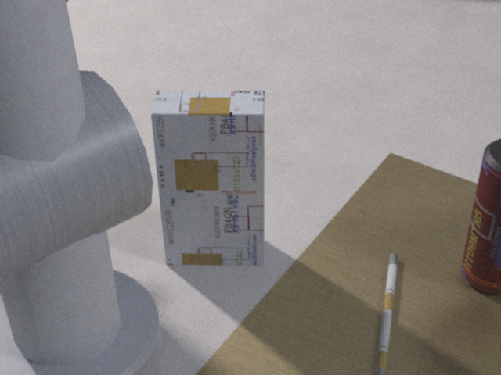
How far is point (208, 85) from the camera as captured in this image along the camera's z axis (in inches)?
39.76

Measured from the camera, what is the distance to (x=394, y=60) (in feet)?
3.441

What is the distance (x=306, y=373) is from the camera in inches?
26.88

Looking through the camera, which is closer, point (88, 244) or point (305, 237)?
point (88, 244)

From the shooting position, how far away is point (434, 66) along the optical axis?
1038 mm

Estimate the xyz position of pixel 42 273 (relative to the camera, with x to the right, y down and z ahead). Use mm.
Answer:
(-140, 58, 586)

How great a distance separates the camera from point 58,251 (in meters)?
0.577

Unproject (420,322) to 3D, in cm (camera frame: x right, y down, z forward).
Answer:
(14.2, 11.2, 72.2)

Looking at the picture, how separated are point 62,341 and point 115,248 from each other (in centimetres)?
17.8

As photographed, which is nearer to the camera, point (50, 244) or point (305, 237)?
point (50, 244)

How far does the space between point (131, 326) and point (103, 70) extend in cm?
44.6

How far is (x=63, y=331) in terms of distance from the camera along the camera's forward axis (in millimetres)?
623

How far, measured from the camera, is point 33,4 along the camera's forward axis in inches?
18.99

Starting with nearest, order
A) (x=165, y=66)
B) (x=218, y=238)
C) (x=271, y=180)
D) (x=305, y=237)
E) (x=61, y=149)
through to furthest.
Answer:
(x=61, y=149), (x=218, y=238), (x=305, y=237), (x=271, y=180), (x=165, y=66)

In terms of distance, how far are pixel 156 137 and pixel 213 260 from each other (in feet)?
0.462

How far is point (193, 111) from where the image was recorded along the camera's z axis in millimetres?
677

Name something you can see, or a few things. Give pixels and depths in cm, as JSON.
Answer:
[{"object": "box", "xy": [210, 176], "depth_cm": 71.3}]

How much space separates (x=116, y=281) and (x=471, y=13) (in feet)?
2.159
